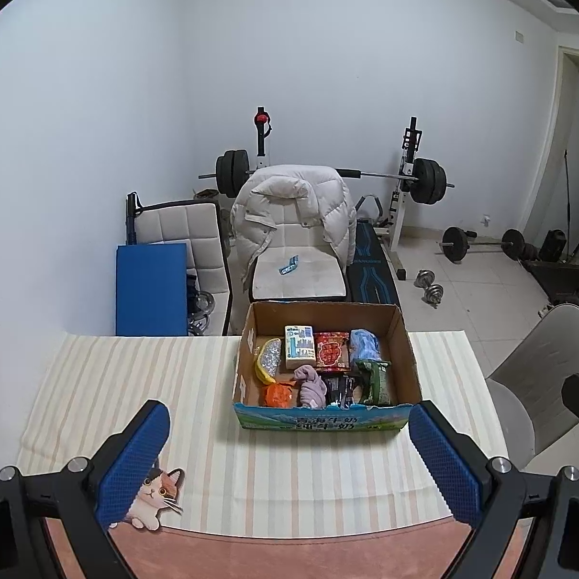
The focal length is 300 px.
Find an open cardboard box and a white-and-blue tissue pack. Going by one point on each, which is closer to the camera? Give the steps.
Open cardboard box: at (327, 420), depth ≈ 48.9 cm
White-and-blue tissue pack: at (299, 346), depth ≈ 61.4 cm
Comparison: 48.9 < 61.4
Closer to the camera: open cardboard box
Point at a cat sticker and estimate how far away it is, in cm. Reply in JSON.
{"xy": [157, 499], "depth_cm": 43.8}
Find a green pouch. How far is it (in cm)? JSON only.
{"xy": [374, 382], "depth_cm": 54.1}
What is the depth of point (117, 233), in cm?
96.3
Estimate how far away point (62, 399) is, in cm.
56.3
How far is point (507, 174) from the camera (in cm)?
178.1
